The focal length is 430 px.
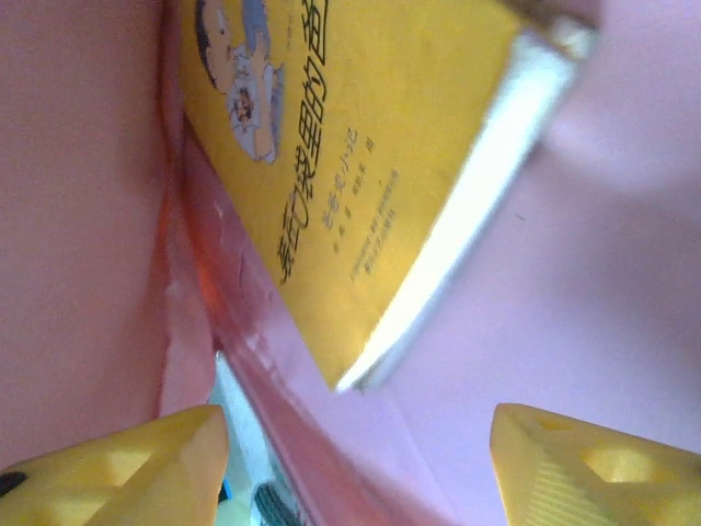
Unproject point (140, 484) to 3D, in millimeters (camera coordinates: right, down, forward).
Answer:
(-30, 31, 61)

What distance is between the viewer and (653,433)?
10.5 centimetres

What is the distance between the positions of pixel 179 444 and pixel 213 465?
0.017m

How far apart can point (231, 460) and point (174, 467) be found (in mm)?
518

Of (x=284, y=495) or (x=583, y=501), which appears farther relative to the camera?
(x=284, y=495)

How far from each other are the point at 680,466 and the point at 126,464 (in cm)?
8.8

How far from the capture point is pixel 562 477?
6.3cm

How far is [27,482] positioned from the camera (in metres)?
0.061

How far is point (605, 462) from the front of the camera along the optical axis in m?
0.071

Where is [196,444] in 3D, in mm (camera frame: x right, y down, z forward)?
(-28, 32, 77)

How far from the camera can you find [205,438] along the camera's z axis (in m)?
0.081

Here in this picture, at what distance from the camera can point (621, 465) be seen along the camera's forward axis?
2.78 inches

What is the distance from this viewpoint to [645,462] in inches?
2.63

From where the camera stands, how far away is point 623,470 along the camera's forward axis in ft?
0.232

